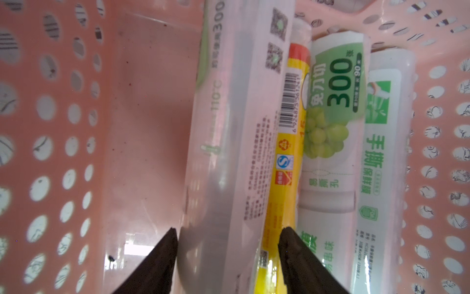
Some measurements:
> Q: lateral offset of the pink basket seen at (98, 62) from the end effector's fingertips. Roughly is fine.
Left: 3 inches.
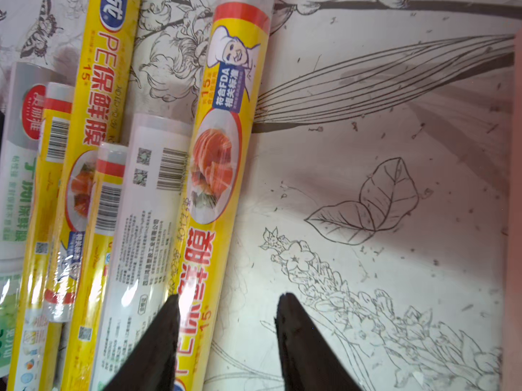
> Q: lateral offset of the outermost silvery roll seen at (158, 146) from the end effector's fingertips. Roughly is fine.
Left: 2 inches.
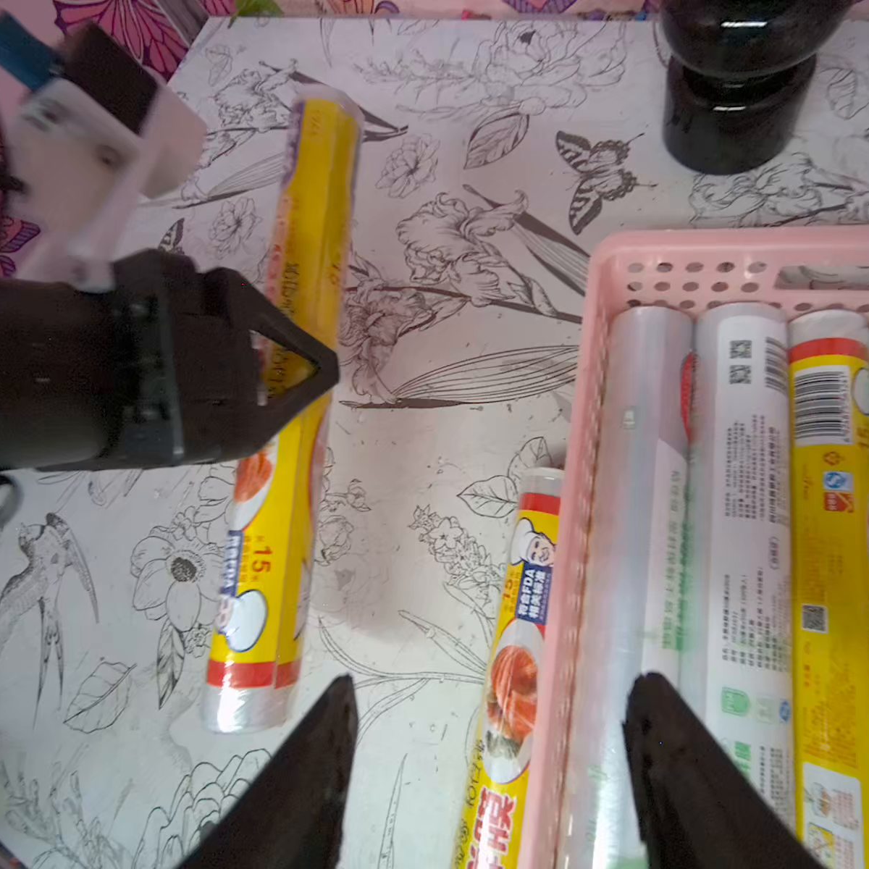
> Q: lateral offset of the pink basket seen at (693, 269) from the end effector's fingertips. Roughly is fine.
Right: 4 inches.
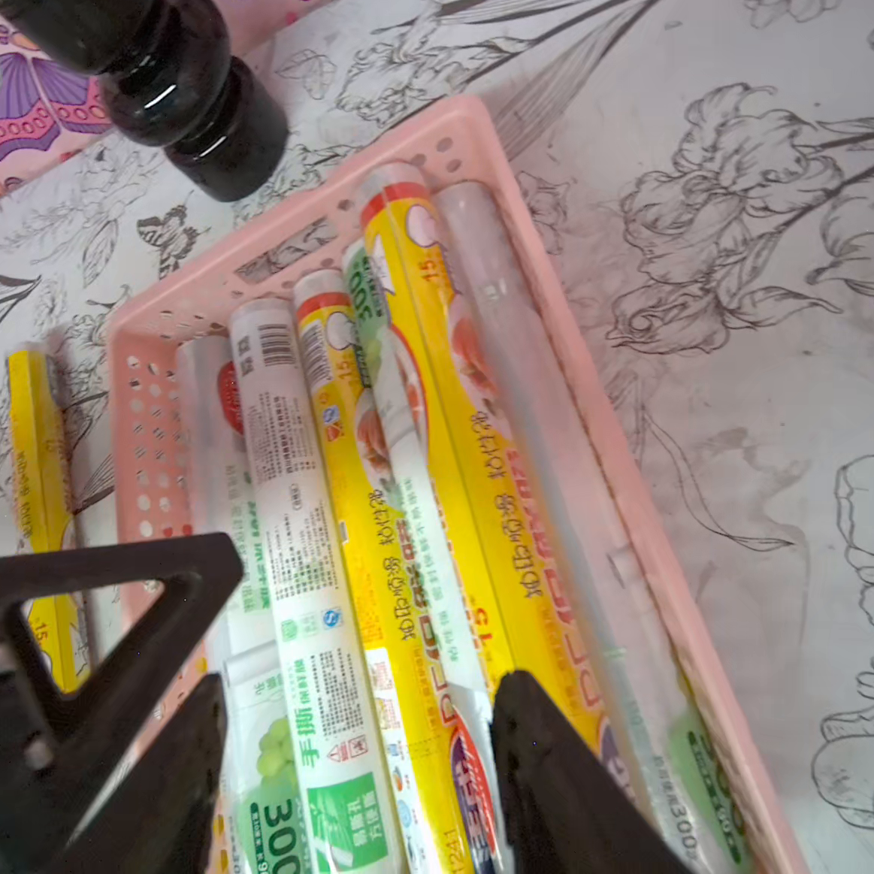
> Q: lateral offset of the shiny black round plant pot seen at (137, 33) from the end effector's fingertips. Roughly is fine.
Left: 6 inches.
